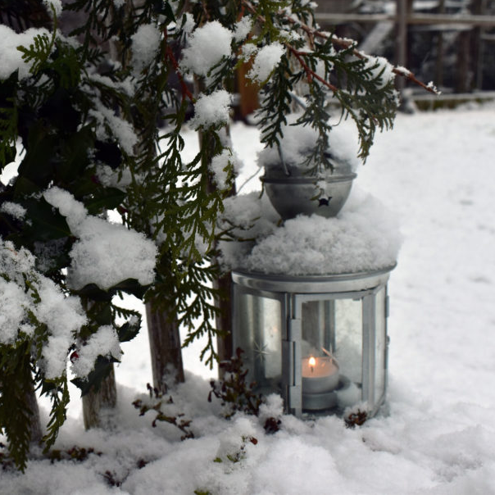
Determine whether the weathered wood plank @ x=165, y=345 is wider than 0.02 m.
Yes
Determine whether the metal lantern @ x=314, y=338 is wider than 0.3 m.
No
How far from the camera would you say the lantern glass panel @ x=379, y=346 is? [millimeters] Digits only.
874
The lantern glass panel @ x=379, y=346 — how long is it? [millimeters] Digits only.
108
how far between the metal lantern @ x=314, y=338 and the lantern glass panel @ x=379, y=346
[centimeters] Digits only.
6.0
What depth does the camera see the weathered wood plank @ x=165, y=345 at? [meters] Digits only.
0.922
